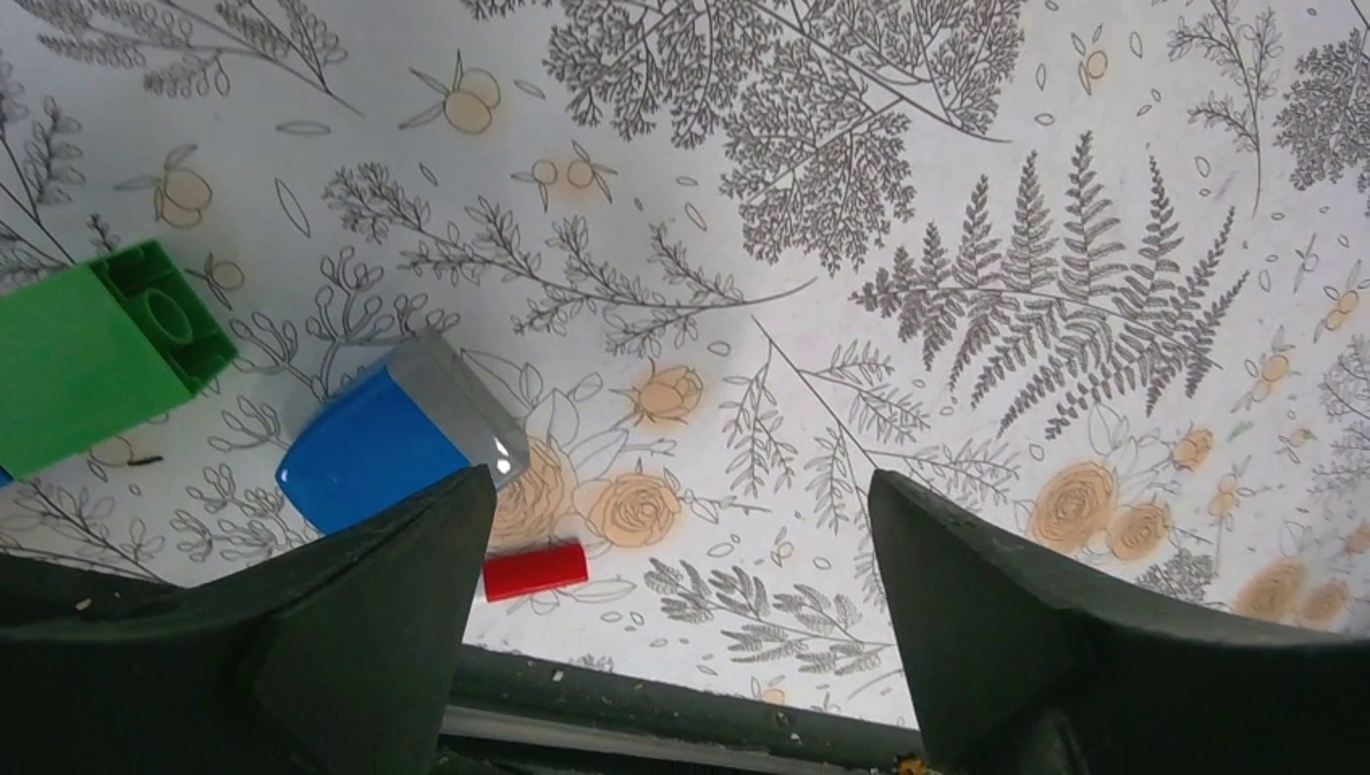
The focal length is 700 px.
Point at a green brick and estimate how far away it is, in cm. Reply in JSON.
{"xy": [97, 364], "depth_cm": 13.6}
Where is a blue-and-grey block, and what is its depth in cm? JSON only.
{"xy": [396, 439], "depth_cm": 16.8}
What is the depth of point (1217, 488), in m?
0.289
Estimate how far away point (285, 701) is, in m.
0.073
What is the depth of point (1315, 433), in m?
0.292
